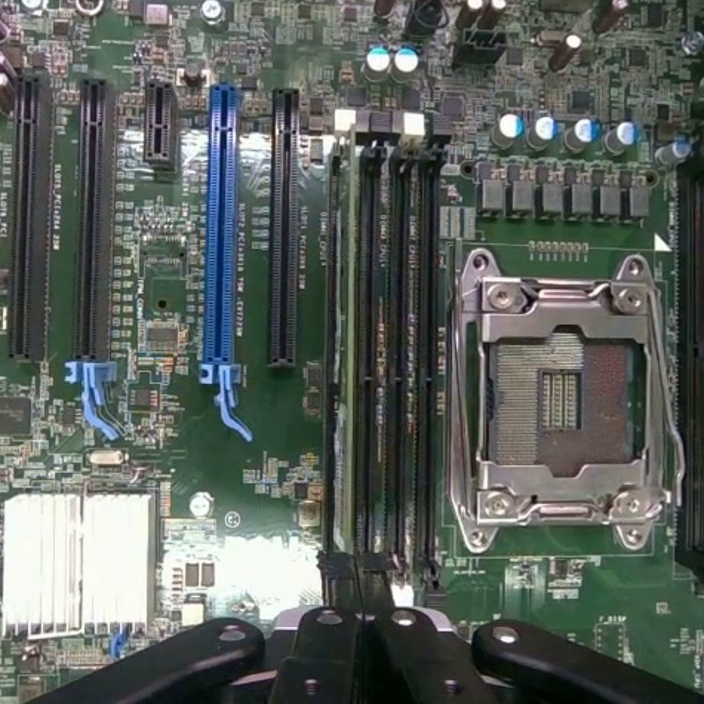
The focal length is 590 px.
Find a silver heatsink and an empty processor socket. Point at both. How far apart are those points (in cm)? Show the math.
Silver heatsink: pixel (76, 563), depth ≈ 18.4 cm
Empty processor socket: pixel (563, 381), depth ≈ 20.1 cm
Gap across the image ≈ 17.1 cm
Depth gap = 20.1 - 18.4 = 1.7 cm
Distance = √(gap across the image² + depth gap²) = √(17.1² + 1.7²) = 17.2 cm
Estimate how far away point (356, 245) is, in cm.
19.8
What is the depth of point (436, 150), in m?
0.19
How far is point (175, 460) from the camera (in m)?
0.19
